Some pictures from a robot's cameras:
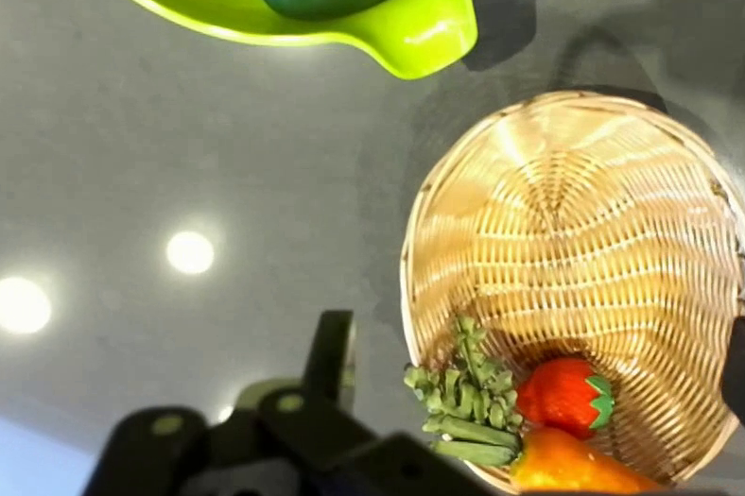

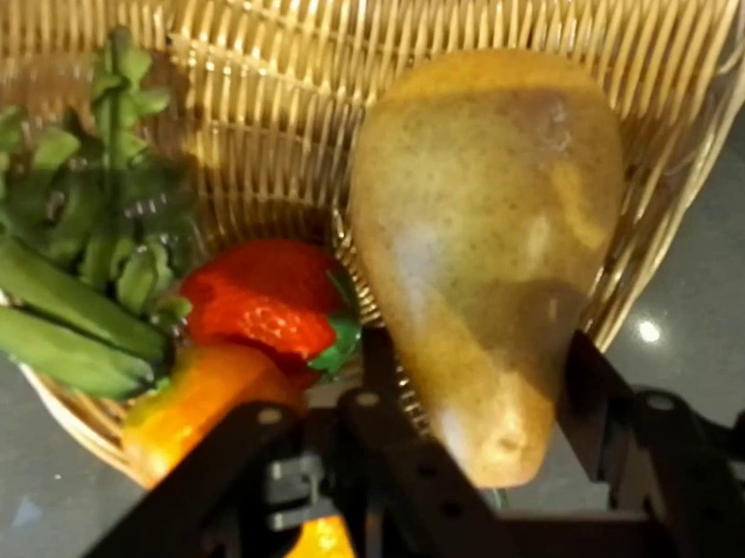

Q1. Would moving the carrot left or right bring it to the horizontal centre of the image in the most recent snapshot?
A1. right

